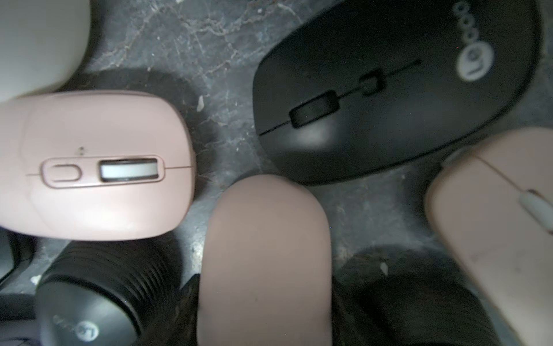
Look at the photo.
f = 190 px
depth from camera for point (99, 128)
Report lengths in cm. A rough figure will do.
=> 7
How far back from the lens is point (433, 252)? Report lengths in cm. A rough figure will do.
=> 9
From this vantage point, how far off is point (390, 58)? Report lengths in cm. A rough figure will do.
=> 6
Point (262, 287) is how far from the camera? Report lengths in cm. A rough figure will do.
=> 7
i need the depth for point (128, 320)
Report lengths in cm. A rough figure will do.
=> 8
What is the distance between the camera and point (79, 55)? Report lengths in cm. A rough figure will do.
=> 9
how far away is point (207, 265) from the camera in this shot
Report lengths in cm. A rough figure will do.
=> 8
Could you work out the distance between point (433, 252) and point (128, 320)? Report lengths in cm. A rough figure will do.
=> 14
